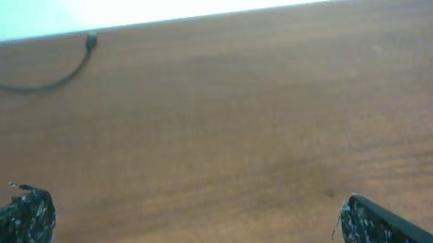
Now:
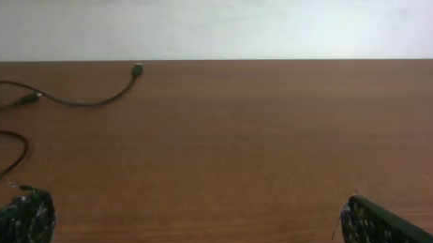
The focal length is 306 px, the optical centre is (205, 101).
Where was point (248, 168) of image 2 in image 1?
[214, 134]
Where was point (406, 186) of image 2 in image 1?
[363, 130]
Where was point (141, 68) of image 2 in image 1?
[94, 38]
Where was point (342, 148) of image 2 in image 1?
[304, 100]
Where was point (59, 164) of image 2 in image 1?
[21, 158]
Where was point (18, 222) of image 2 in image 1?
on the gripper
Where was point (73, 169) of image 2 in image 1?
[37, 161]
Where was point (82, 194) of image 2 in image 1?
[49, 186]
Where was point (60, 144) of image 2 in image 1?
[19, 136]
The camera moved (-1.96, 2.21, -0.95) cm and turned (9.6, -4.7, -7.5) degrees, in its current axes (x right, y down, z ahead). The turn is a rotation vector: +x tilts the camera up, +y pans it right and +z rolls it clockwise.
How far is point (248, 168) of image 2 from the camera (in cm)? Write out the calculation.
Match in image 1: (214, 134)
Lens distortion: small
Without the rotation = (214, 134) rotated by (-9.6, 4.7, 7.5) degrees = (232, 190)
Parallax in y = 190 − 168 = 22 px
Pixels from centre = 190 − 101 = 89 px
Depth = (focal length × move down − pixels from centre × move ahead) / parallax = (306 × 2.21 − 89 × (-0.95)) / 22 = (676.26 − (-84.55)) / 22 = 760.81 / 22 = 34.6 cm
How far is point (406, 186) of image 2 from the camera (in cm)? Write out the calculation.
Match in image 1: (363, 130)
Lens distortion: small
Without the rotation = (363, 130) rotated by (-9.6, 4.7, 7.5) degrees = (394, 210)
Parallax in y = 210 − 186 = 24 px
Pixels from centre = 210 − 101 = 109 px
Depth = (focal length × move down − pixels from centre × move ahead) / parallax = (306 × 2.21 − 109 × (-0.95)) / 24 = (676.26 − (-103.55)) / 24 = 779.81 / 24 = 32.5 cm
